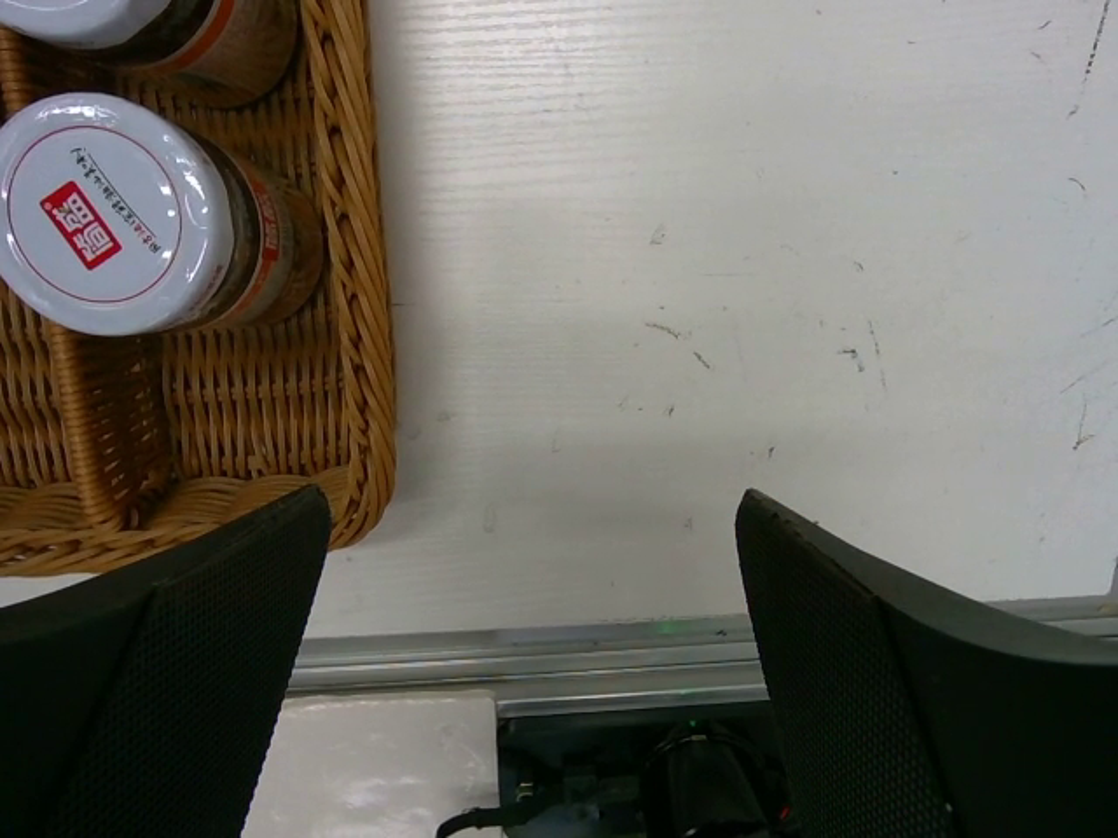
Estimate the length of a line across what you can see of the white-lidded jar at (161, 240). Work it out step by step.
Physical span ≈ 5.3 cm
Opposite edges: (161, 117), (161, 329)
Apparent span = 329 - 117 = 212 px
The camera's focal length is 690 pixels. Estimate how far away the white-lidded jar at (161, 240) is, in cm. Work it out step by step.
Distance = focal length · physical span / apparent span = 690 · 5.3 / 212 = 17.2 cm
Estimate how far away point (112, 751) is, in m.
0.08
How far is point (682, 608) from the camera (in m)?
0.33
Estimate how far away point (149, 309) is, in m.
0.18
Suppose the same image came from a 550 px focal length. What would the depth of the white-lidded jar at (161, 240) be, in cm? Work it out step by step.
Distance = focal length · physical span / apparent span = 550 · 5.3 / 212 = 13.8 cm
